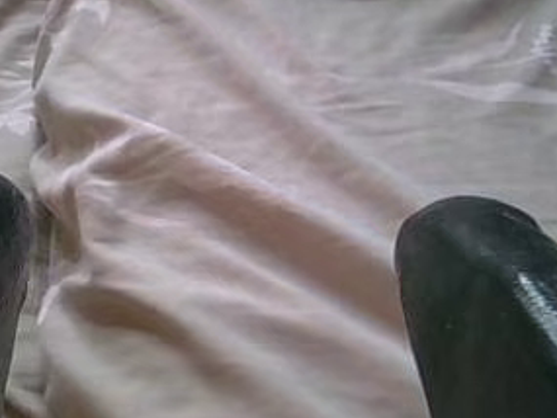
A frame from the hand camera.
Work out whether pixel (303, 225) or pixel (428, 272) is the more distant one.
pixel (303, 225)
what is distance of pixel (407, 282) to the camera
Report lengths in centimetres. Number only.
10.8
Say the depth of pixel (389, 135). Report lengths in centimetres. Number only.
43.9
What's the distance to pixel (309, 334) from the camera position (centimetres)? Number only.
33.3
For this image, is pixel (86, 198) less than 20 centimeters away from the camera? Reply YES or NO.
NO
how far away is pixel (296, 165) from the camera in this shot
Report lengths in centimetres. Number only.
40.8
